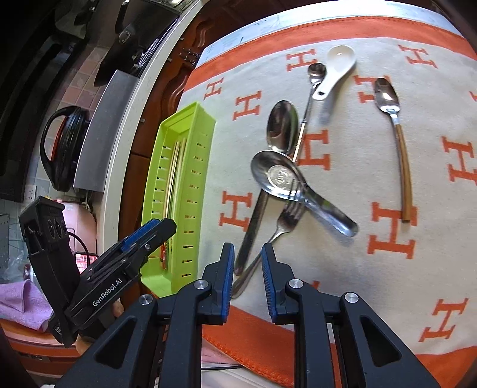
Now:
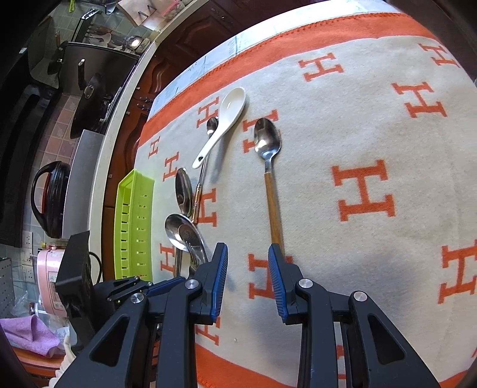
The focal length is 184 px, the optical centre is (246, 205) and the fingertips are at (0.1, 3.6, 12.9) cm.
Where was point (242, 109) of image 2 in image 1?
[353, 64]
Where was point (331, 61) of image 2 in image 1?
[425, 55]
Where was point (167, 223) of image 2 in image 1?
[255, 162]
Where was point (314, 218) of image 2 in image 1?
[432, 174]
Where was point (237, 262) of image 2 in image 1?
[357, 211]
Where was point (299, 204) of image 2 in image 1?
[421, 160]
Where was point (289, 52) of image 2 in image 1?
[386, 33]
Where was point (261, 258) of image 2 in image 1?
[386, 207]
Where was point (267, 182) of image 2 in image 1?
[399, 132]
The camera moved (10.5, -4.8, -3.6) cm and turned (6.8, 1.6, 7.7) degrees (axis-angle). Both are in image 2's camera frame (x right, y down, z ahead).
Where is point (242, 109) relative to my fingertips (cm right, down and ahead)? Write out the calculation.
Same point in image 1: (353, 64)
Lens distortion: too large to triangulate
Depth by eye ≈ 19.8 cm
Right of the camera ≈ -0.6 cm
Down from the camera ≈ -11.4 cm
From the fingertips = (right, down, depth) - fingertips = (-0.6, -11.4, 19.8) - (0.1, 3.6, 12.9) = (-0.7, -15.0, 6.9) cm
Between the fingers? no
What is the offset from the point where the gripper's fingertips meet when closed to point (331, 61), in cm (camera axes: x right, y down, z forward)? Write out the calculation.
Same point in image 1: (425, 55)
Lens distortion: too large to triangulate
Depth by eye ≈ 14.2 cm
Right of the camera ≈ 9.5 cm
Down from the camera ≈ -16.2 cm
From the fingertips = (right, down, depth) - fingertips = (9.5, -16.2, 14.2) - (0.1, 3.6, 12.9) = (9.4, -19.8, 1.3) cm
Between the fingers? no
